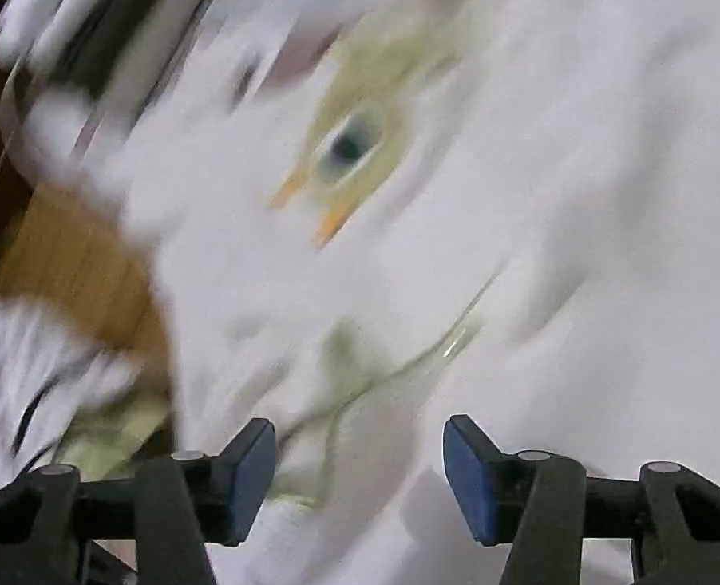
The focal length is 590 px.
The point at (526, 392) closer than the point at (191, 59)? Return a boolean. Answer: True
The point at (255, 53) closer than the point at (342, 580)? Return a boolean. Answer: False
The point at (122, 89) closer than the point at (425, 447)? Return a boolean. Answer: False
